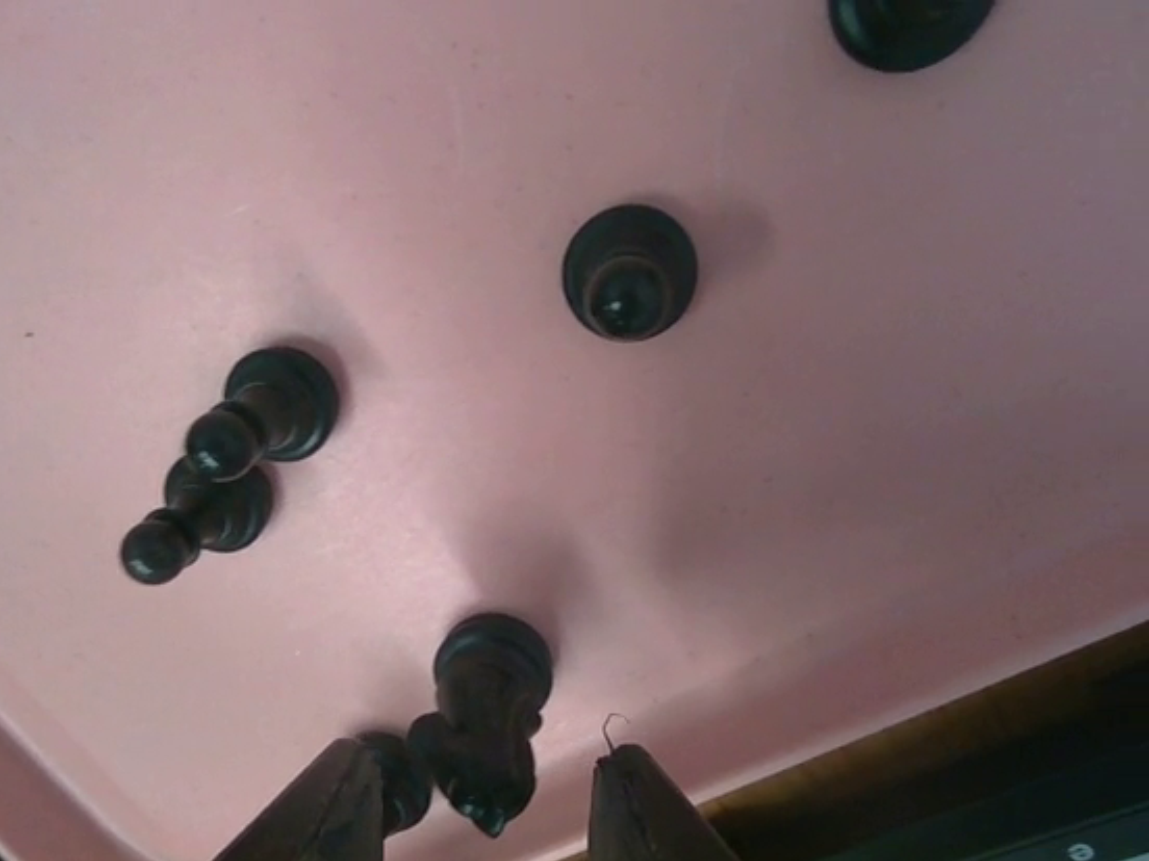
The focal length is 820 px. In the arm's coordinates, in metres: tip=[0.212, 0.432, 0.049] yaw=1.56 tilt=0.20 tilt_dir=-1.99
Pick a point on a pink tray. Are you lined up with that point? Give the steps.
Pink tray: pixel (789, 520)
Where the gripper would land: (499, 762)
Error right in the picture ≈ 0.034 m
Error up in the picture ≈ 0.024 m
Picture right, in the arm's axes = (cos(yaw), sin(yaw)) = (cos(1.56), sin(1.56)) = (0.011, 1.000)
Picture up, in the arm's axes = (-sin(yaw), cos(yaw)) = (-1.000, 0.011)
Move = error right × picture right + error up × picture up = 0.034 × (0.011, 1.000) + 0.024 × (-1.000, 0.011) = (-0.024, 0.034) m
Target = tip + move = (0.212, 0.432) + (-0.024, 0.034) = (0.188, 0.466) m
Distance to move = √((-0.024)² + 0.034²) = 0.042 m
Lined up (within 0.02 m)? 0.042 ≥ 0.02, so no
